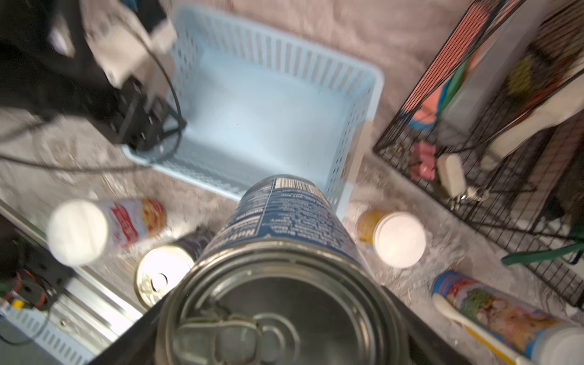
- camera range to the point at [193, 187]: 34.5 centimetres
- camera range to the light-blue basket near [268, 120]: 34.9 centimetres
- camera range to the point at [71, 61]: 16.4 centimetres
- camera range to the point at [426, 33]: 36.0 centimetres
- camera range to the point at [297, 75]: 34.8 centimetres
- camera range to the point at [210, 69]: 35.5 centimetres
